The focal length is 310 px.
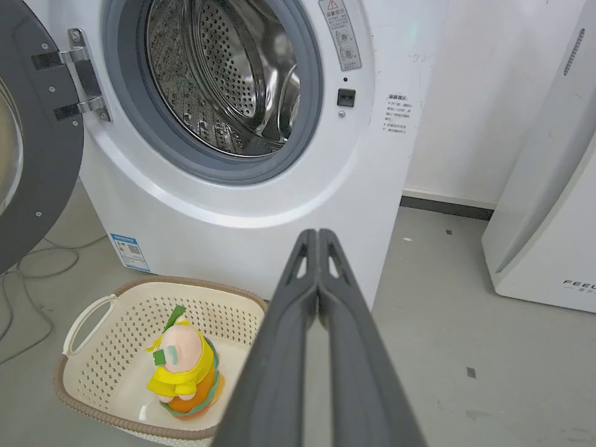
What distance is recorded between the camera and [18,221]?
1.491ft

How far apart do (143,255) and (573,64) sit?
0.945 metres

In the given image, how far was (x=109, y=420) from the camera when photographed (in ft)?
1.330

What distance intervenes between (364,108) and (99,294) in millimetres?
732

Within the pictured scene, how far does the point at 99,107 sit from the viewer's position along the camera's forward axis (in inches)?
20.01

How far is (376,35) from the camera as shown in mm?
329

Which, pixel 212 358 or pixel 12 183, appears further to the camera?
pixel 212 358

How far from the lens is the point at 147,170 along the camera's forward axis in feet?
1.878

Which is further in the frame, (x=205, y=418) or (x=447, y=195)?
(x=447, y=195)

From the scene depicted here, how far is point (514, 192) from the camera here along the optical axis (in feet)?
2.249

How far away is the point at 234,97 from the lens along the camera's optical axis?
2.633ft

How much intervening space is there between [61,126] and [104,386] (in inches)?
17.01

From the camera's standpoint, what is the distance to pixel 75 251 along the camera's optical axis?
2.831ft

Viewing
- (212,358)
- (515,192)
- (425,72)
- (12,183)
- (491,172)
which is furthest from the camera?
(491,172)

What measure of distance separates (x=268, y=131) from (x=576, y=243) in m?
0.766

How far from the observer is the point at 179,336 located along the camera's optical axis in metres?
0.478

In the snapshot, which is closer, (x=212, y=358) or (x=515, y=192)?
(x=212, y=358)

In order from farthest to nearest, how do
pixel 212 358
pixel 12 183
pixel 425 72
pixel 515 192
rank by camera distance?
pixel 515 192 > pixel 212 358 > pixel 12 183 > pixel 425 72

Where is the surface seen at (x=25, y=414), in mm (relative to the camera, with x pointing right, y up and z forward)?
(-478, -335, 530)

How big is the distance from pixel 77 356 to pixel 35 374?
0.213m

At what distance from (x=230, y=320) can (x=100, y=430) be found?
0.270 metres

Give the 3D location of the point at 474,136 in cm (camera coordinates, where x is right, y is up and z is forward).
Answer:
(49.4, 24.4, 82.9)

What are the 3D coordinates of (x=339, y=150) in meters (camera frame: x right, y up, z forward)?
(0.061, 0.106, 0.441)
